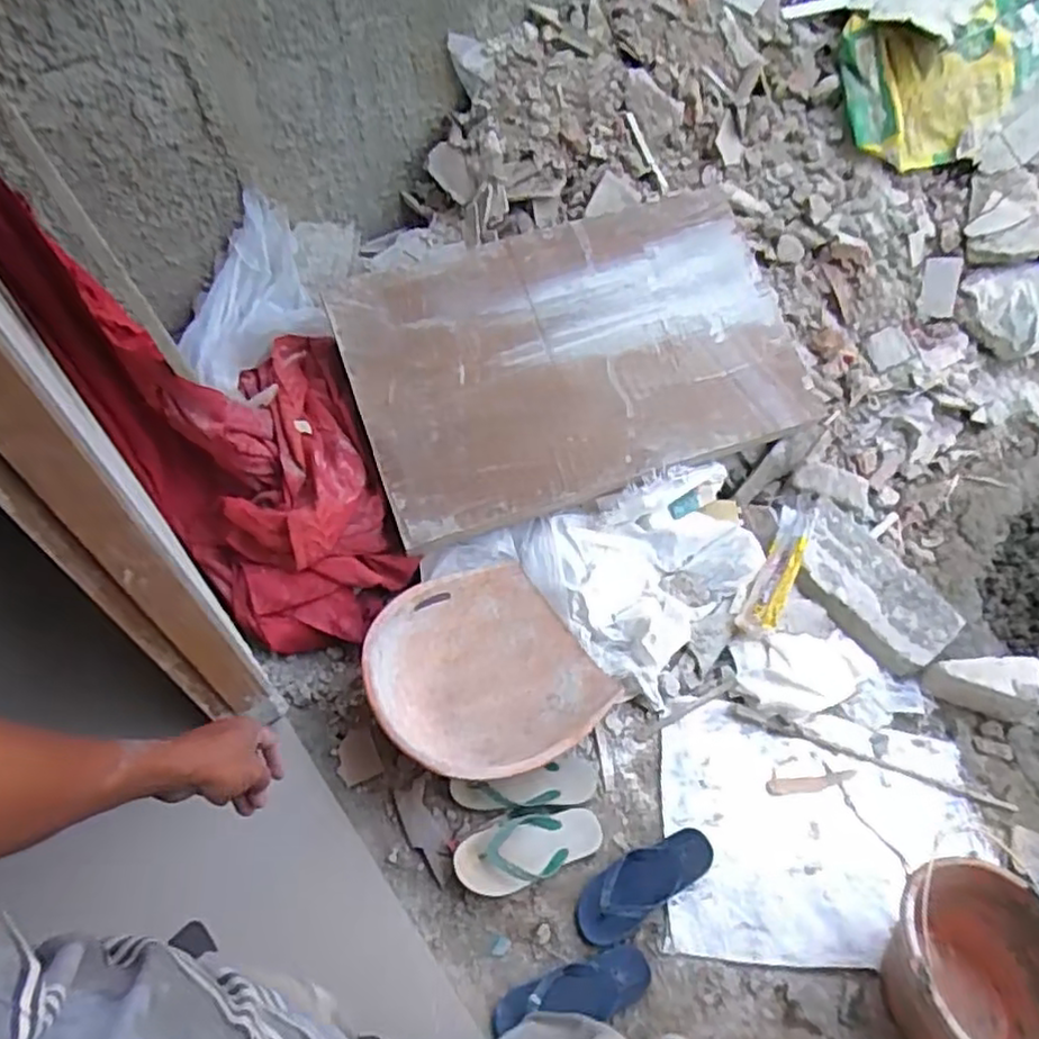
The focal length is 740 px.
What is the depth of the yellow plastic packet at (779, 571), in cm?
160.9
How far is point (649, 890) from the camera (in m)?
1.214
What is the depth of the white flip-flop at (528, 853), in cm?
127.6
